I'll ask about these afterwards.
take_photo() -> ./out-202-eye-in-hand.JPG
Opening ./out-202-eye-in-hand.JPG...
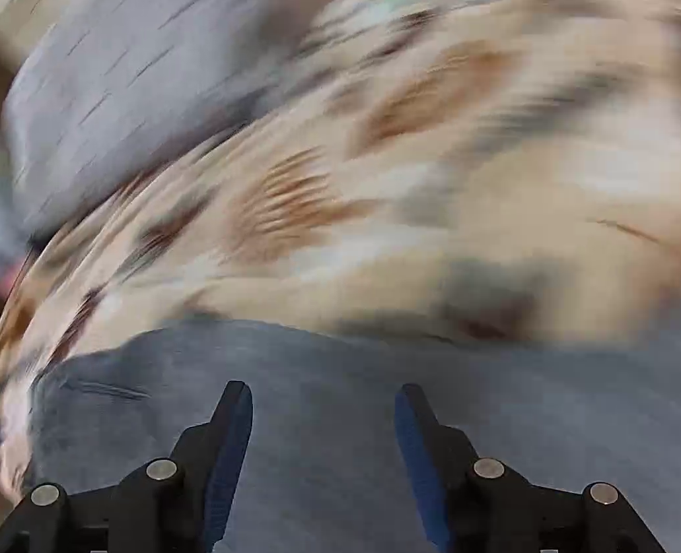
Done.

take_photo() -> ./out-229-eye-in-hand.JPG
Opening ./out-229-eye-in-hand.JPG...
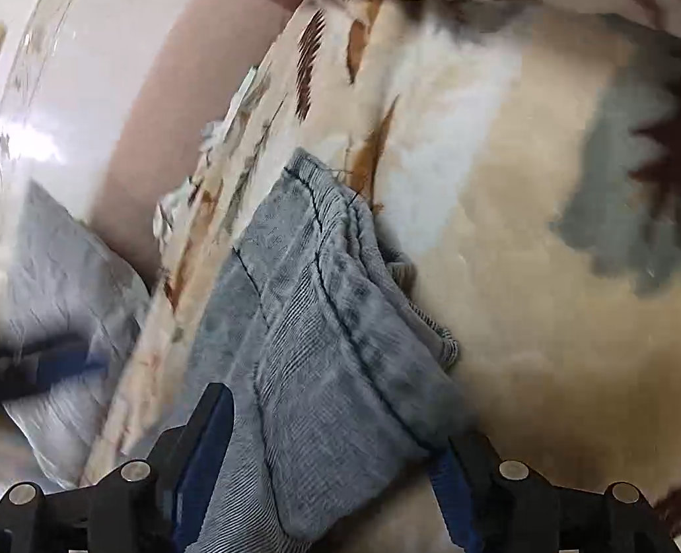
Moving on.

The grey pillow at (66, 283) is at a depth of 603 mm.
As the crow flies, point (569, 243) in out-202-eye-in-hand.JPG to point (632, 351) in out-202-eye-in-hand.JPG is 78 mm.
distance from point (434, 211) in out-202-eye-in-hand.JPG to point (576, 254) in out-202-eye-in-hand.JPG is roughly 104 mm
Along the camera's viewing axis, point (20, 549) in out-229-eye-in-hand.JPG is 39 mm out.
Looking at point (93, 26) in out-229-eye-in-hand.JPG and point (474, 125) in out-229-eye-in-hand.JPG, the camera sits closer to point (474, 125) in out-229-eye-in-hand.JPG.
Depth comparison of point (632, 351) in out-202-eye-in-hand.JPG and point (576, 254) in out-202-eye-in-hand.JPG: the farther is point (576, 254) in out-202-eye-in-hand.JPG.
